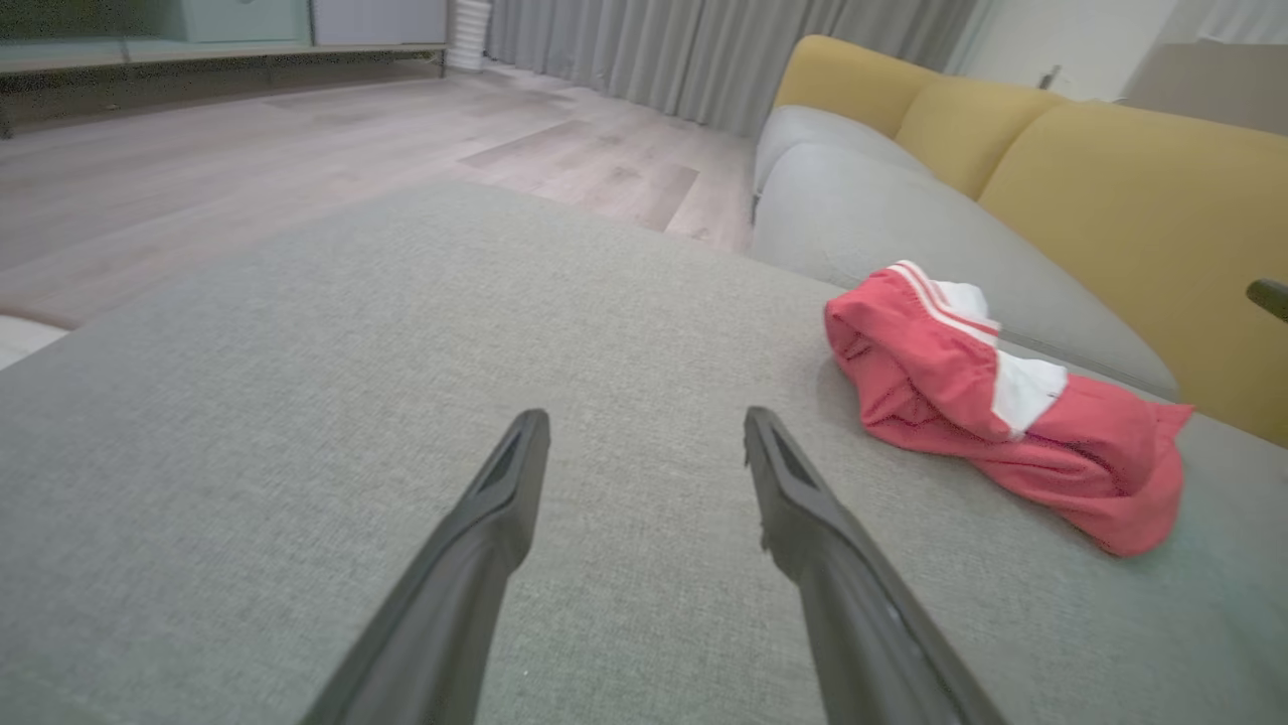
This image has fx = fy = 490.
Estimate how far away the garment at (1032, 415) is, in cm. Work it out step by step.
Physical size ≈ 21.9 cm
Edge pixels: (824, 312), (1182, 489)
Size in the image = √((1182 - 824)² + (489 - 312)²) = 399 px
Depth = focal length × physical size / size in the image = 490 × 21.9 / 399 = 26.9 cm
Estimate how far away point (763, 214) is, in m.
1.279
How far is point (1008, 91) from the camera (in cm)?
155.7
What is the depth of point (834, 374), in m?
0.312
